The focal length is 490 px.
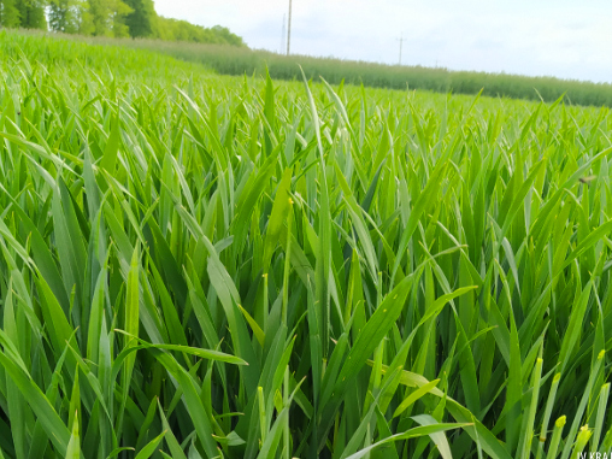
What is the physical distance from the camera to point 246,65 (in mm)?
13961

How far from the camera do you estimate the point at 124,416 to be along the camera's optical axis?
40 cm

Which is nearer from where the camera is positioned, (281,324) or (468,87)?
(281,324)

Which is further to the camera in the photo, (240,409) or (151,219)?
(151,219)

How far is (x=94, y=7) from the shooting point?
40503 mm

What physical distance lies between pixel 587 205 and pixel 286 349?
43 cm

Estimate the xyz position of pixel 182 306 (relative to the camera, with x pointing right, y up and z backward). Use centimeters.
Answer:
(-12, -7, -48)

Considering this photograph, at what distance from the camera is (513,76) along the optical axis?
15.1 m

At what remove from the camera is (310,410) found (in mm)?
390

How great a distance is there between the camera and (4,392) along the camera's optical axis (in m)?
0.37

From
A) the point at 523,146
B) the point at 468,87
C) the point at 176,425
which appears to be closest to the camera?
the point at 176,425

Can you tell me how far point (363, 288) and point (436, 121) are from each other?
1104 mm

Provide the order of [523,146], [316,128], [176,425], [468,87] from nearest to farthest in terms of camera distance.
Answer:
1. [176,425]
2. [316,128]
3. [523,146]
4. [468,87]

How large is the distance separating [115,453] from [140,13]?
169 feet

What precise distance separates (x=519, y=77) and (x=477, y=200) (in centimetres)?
1634

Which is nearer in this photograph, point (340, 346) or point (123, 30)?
point (340, 346)

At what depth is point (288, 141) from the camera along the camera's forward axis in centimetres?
68

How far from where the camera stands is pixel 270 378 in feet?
1.16

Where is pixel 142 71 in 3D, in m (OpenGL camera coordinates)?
(-1.60, 1.55, -5.02)

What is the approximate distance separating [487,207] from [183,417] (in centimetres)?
40

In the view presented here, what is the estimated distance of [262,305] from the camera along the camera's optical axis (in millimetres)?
419

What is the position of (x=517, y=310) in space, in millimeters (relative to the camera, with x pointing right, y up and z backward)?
(211, -80, -478)

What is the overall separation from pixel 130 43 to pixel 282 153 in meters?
16.0
